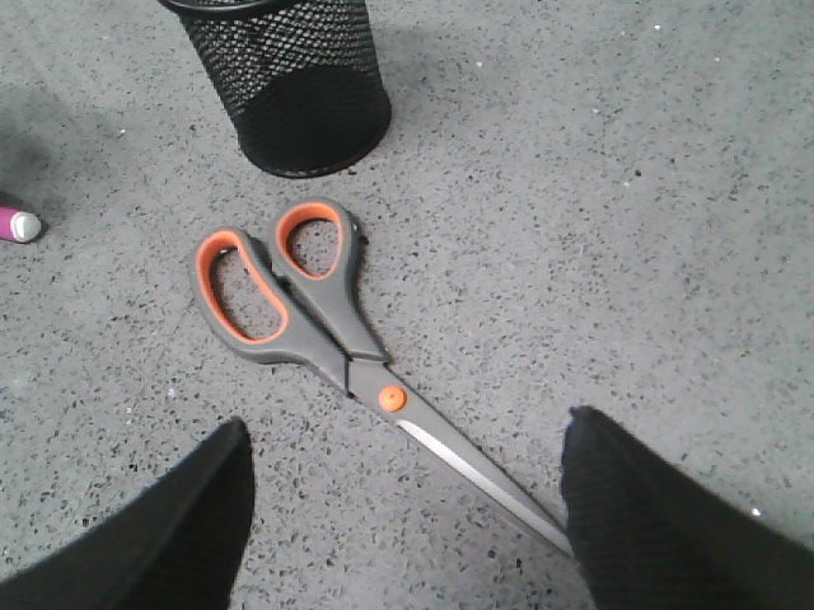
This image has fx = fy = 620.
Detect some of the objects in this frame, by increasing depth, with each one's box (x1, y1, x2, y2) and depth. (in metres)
gray and orange scissors: [192, 200, 572, 555]; 0.261 m
black mesh pen holder: [159, 0, 390, 178]; 0.279 m
pink marker: [0, 206, 42, 243]; 0.312 m

